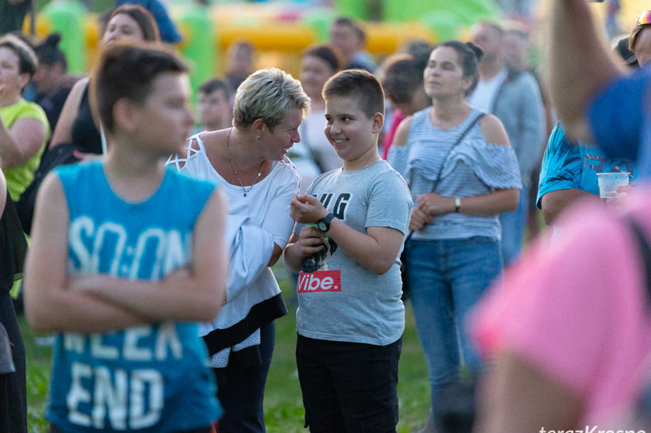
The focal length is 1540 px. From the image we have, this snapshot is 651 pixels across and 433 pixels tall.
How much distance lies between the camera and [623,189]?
6.17 metres

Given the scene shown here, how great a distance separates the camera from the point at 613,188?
20.4 feet

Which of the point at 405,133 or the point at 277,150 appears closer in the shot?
the point at 277,150

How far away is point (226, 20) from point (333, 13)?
7.30ft

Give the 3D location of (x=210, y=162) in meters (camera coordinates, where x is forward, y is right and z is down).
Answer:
(6.46, -0.48, -0.23)

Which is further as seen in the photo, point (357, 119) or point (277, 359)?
point (277, 359)

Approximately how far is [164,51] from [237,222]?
5.73 ft

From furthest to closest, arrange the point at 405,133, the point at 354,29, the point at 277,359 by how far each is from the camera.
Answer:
the point at 354,29, the point at 277,359, the point at 405,133

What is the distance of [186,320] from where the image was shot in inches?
166

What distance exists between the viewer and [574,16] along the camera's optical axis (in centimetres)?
329

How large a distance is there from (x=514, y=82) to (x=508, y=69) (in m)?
0.60

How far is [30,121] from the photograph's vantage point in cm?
974

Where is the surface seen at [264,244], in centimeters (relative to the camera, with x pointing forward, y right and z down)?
(613, -24, 11)

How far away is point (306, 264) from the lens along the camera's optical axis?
262 inches

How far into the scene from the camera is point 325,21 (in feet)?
98.9

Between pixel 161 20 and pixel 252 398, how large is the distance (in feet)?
18.3

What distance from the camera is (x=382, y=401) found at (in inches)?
252

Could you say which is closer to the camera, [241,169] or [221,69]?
[241,169]

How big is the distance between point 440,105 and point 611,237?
22.6 ft

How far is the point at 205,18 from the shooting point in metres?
28.2

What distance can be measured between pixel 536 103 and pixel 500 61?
2.35ft

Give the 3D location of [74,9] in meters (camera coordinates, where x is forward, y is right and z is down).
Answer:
(26.16, -4.26, -3.51)

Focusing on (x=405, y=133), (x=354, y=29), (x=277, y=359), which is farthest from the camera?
(x=354, y=29)
